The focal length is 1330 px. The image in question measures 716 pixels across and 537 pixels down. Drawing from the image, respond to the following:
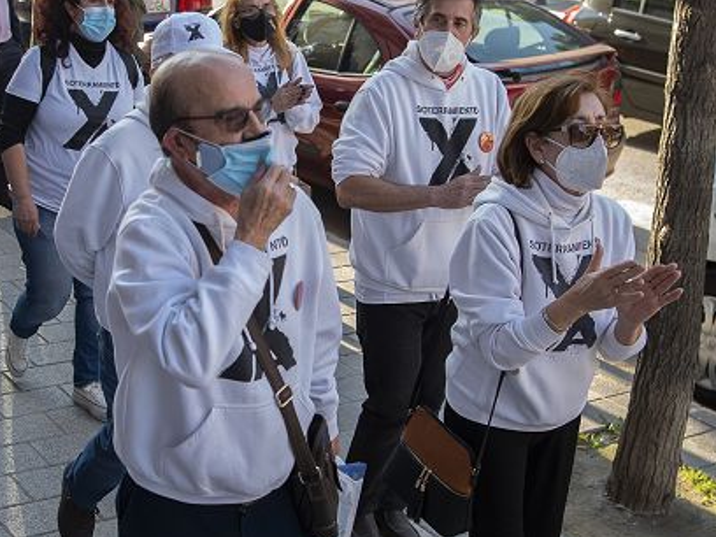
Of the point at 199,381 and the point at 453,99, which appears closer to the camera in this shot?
the point at 199,381

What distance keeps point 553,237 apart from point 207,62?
126cm

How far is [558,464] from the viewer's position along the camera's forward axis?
3.78 meters

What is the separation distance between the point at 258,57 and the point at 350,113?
1.38m

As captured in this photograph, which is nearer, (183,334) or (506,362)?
(183,334)

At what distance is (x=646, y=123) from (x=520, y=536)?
9.52 metres

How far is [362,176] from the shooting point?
455 centimetres

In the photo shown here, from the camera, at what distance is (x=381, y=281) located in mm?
4615

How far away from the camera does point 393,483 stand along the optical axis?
4.05 meters

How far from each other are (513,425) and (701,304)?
1827 mm

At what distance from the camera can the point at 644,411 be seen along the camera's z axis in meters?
5.28

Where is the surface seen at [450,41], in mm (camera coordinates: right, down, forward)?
(307, -773, 4622)

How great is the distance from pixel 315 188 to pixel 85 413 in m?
4.63

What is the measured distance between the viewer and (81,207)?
399cm

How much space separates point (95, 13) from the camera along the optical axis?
5.33 m

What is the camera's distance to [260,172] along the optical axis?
2.72 metres

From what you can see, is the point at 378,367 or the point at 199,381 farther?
the point at 378,367

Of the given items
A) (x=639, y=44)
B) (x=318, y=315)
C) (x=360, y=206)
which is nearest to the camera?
(x=318, y=315)

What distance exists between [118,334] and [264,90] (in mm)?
2963

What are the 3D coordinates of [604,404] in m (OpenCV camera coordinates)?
(1.17, 0.65, 6.51)

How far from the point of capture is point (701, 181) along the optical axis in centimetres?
513

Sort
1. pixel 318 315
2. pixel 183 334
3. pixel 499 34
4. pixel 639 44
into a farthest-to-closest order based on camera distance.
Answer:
pixel 639 44 → pixel 499 34 → pixel 318 315 → pixel 183 334

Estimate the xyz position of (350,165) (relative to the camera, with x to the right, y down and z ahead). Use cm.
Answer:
(-3, -35, 457)
